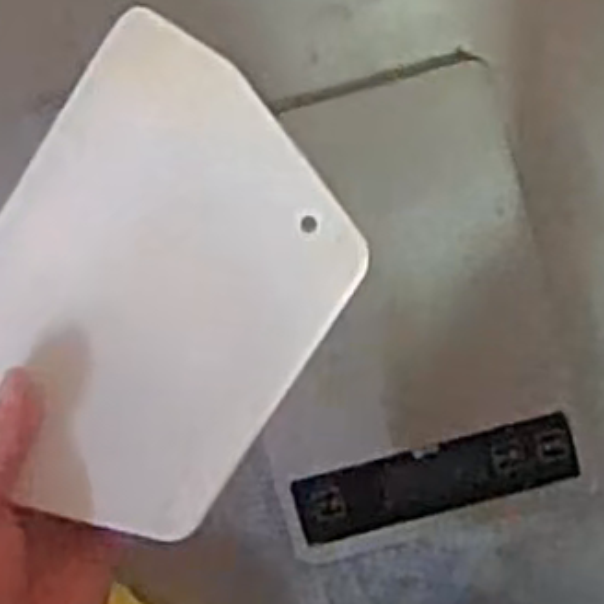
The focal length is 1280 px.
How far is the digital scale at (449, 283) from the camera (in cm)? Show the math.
Edges: (334, 98), (446, 532)
True size ≈ 22.8 cm
Size in pixels = √((446 − 334)² + (532 − 98)²) = 448 px
Depth = focal length × true size / size in pixels = 1280 × 22.8 / 448 = 65.1 cm
